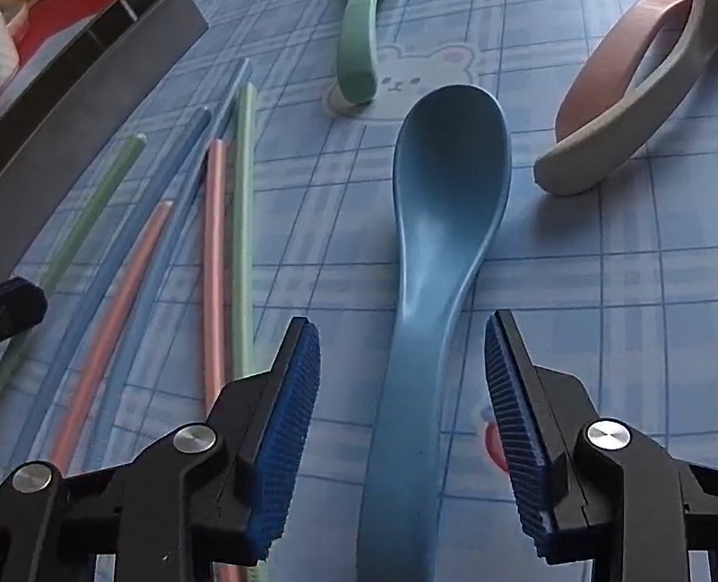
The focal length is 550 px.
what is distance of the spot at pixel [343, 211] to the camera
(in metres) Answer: 0.186m
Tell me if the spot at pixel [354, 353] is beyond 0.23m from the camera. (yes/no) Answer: no
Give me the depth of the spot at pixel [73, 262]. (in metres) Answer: 0.240m
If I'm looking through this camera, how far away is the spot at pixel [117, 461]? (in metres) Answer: 0.167m
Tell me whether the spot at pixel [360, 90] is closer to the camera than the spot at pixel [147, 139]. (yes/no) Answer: yes
